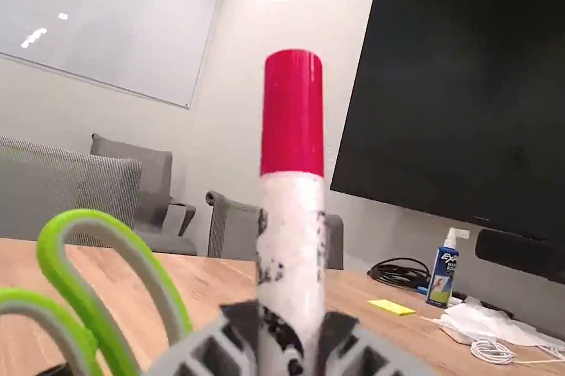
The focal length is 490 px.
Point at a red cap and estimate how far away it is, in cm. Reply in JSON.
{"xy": [291, 78], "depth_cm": 12.4}
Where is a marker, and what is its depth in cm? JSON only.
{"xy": [291, 202], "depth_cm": 11.7}
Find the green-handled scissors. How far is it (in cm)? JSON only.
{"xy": [85, 333], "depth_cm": 14.7}
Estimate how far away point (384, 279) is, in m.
1.312
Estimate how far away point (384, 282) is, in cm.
129.3
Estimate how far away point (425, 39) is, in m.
1.378
